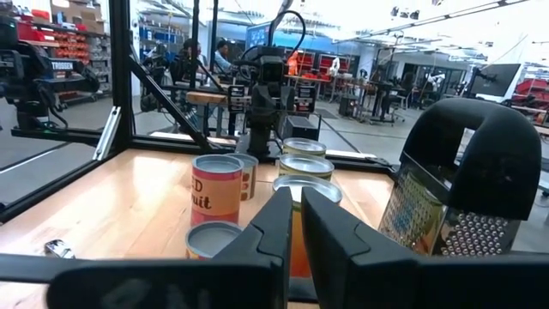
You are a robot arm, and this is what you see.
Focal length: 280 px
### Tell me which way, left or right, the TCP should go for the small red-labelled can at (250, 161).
left

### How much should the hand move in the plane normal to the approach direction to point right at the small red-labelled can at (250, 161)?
Left 46 millimetres, then down 113 millimetres

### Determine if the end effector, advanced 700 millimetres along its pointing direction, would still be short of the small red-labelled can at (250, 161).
Nope

